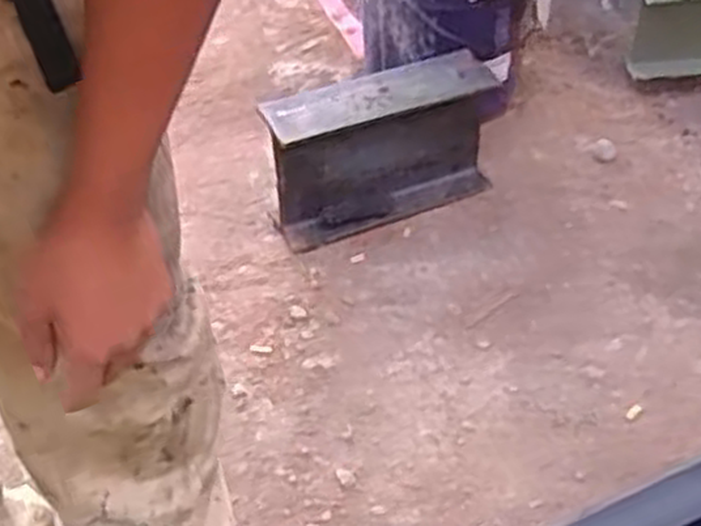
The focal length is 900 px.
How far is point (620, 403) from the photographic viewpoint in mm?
1117

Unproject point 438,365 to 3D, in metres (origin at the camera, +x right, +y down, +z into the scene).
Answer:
(0.115, 0.134, 1.179)

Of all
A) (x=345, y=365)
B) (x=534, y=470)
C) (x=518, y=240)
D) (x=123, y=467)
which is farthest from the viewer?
(x=518, y=240)

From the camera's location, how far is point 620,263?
1.287 metres

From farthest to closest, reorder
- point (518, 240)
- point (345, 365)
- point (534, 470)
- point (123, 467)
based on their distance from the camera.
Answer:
point (518, 240) → point (345, 365) → point (534, 470) → point (123, 467)

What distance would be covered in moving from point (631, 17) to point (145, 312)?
1314 millimetres

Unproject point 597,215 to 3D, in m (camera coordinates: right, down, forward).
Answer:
(0.376, -0.073, 1.372)

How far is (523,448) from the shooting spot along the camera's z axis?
3.551 feet

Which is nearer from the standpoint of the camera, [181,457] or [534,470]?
[181,457]

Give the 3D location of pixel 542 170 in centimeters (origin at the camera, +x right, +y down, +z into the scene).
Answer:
(30.8, -14.8, 144.8)

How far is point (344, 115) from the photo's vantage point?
125.4 centimetres

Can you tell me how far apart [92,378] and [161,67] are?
22.2 cm

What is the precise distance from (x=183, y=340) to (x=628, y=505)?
0.478 meters

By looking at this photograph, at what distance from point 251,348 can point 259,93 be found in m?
0.586

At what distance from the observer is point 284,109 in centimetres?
123.7

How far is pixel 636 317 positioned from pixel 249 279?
544mm

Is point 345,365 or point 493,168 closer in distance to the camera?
point 345,365

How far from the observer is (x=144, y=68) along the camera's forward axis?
0.512m

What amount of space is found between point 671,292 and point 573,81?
1.661ft

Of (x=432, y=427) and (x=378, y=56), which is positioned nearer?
(x=432, y=427)

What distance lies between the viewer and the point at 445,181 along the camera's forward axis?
4.613ft

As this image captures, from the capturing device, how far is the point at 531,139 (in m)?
1.495

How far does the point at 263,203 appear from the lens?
1.429 m
